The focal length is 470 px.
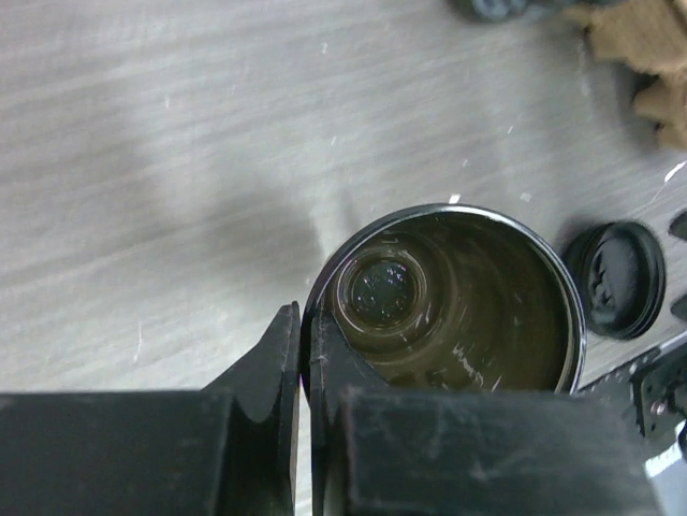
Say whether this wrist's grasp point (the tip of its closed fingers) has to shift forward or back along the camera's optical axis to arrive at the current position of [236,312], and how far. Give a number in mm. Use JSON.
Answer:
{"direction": "forward", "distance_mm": 120}

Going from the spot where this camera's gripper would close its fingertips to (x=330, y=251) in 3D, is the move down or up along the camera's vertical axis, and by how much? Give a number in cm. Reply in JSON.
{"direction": "up", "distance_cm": 2.3}

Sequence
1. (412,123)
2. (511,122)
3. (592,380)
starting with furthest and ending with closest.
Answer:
(592,380) → (511,122) → (412,123)

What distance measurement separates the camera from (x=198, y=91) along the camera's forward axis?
0.798ft

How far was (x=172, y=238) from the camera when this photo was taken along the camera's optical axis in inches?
9.75

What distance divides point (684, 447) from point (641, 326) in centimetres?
19.5

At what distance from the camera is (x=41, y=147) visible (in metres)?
0.215

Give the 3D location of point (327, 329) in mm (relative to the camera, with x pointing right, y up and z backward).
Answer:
(-4, -18, -119)

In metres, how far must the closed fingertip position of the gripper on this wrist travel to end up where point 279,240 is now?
0.132

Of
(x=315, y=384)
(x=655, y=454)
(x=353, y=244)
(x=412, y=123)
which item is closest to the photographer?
(x=315, y=384)

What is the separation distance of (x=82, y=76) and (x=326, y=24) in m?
0.137

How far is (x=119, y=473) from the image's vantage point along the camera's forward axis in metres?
0.029

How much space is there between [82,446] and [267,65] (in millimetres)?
258

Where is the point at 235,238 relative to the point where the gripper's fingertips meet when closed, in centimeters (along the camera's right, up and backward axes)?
(-4.9, 3.0, -11.4)

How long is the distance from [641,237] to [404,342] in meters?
0.288

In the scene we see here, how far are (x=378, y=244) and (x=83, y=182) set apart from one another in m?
0.157

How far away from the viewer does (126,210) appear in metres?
0.236

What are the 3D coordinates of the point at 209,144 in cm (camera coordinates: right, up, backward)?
(-7.3, 6.2, -25.0)

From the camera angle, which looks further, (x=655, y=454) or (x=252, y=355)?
(x=655, y=454)

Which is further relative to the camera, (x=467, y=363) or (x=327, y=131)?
(x=327, y=131)

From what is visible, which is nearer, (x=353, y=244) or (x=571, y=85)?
(x=353, y=244)

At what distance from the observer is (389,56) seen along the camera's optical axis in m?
0.288

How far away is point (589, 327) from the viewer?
367 mm

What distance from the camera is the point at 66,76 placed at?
0.216 metres

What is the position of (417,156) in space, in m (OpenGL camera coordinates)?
(0.047, 0.066, -0.307)

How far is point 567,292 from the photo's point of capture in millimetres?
148

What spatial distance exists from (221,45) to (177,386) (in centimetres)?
19.1
